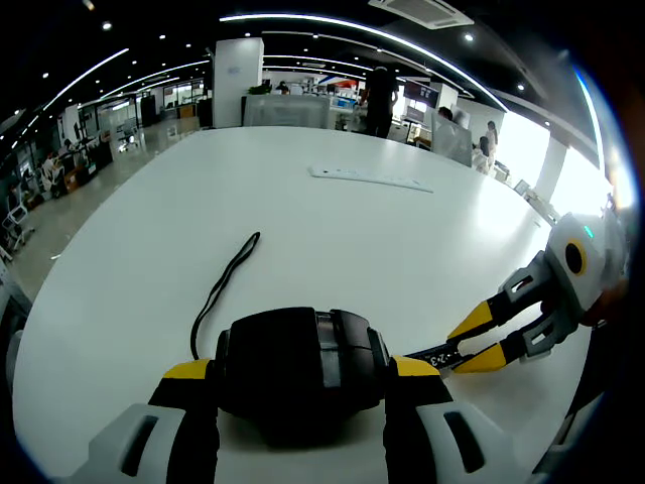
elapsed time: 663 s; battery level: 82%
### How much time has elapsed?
663 s

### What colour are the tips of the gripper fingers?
The tips of the gripper fingers are yellow.

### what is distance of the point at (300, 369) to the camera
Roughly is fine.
65 millimeters

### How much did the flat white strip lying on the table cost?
The photo doesn't show its price, so I can't tell.

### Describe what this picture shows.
In a wide-angle view of an office, a gripper with yellow-tipped fingers holds a dark object with a looped cord over a white table, while a second gripper reaches in from the right and people are in the background.

